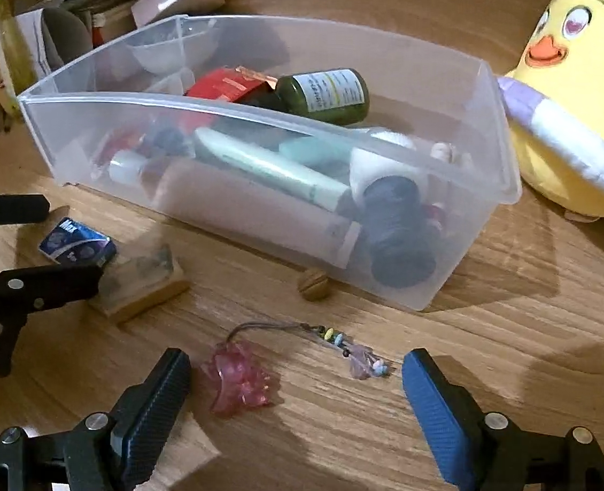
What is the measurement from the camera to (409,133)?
238mm

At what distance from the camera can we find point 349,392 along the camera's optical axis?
4.50 inches

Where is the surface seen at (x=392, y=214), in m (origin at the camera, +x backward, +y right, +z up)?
(-0.104, 0.029, 0.010)

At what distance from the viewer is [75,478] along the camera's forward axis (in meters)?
0.043

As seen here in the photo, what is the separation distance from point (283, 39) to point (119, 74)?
0.424 feet

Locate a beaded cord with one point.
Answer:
(243, 380)

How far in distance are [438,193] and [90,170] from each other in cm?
18.8

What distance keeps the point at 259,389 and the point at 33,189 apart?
23.6 cm

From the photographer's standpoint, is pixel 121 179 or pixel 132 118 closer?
pixel 132 118

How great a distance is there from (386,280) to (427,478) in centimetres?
8.0

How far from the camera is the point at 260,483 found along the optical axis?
91mm

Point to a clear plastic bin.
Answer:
(248, 214)

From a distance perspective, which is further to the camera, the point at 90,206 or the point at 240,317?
the point at 90,206

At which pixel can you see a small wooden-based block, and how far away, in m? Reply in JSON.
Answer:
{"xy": [144, 278], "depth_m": 0.134}

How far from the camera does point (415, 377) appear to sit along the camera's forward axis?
10.0cm

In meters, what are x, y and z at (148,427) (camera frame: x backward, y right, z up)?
(-0.069, -0.040, -0.047)

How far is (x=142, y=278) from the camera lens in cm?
13.4

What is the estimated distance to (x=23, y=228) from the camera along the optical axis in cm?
16.7

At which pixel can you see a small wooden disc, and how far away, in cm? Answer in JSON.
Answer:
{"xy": [314, 284], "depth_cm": 13.8}

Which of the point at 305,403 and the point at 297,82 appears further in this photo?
the point at 297,82

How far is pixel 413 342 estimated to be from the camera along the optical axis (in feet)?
0.419
